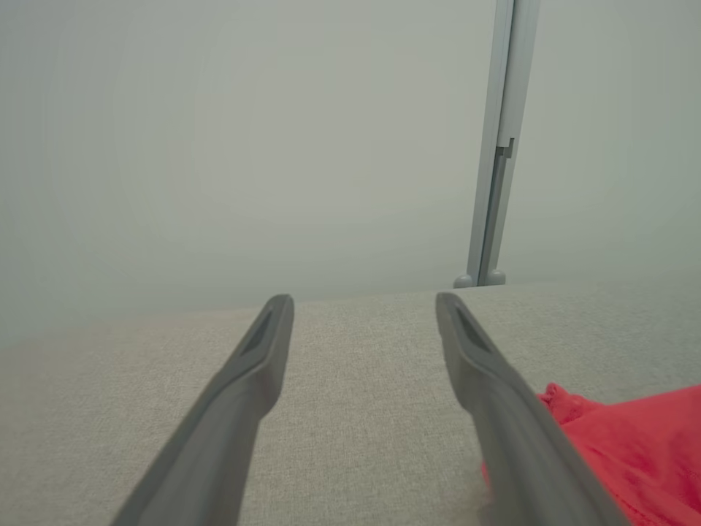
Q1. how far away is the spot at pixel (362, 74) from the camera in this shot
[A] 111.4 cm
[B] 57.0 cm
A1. B

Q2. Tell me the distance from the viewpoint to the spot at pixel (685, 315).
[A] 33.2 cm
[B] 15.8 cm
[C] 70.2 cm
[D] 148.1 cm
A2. A

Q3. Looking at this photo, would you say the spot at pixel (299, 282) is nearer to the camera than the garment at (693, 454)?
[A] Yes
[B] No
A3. B

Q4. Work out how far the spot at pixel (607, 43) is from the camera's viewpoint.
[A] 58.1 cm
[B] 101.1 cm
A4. A

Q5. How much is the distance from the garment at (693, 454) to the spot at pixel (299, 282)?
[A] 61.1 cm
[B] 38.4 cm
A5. A

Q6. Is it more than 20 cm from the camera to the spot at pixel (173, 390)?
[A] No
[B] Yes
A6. B

